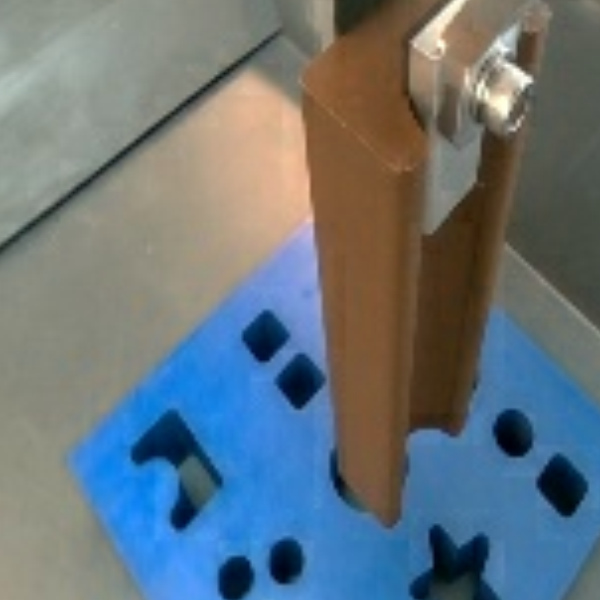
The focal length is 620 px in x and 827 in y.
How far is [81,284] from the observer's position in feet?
1.568

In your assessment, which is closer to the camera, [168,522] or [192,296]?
[168,522]

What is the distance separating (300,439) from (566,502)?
0.156m

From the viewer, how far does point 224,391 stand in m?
0.370

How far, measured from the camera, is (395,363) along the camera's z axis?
0.546ft

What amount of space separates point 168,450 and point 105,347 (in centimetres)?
9.7

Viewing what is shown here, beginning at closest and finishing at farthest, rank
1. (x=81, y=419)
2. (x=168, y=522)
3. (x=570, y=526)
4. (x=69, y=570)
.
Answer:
(x=570, y=526)
(x=168, y=522)
(x=69, y=570)
(x=81, y=419)

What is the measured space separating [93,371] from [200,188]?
137mm

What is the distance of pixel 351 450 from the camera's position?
0.730 feet

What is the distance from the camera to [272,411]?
0.361 meters

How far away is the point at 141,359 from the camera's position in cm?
44.5

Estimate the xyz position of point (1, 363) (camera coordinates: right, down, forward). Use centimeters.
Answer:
(-20.6, 3.3, 45.5)

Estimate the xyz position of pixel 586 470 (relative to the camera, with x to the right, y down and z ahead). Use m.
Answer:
(0.156, 0.070, 0.325)

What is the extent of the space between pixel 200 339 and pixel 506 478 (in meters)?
0.190

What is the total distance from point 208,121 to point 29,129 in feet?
0.451

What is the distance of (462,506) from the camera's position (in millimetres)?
325

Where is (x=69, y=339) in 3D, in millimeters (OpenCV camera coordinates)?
(-162, 21, 458)

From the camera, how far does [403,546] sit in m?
0.320

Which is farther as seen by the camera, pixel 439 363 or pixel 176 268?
pixel 176 268

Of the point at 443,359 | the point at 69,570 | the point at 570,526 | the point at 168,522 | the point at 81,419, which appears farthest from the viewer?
the point at 81,419

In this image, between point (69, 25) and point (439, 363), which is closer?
point (439, 363)

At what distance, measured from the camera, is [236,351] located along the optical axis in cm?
38.1

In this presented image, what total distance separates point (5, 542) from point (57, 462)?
44 millimetres
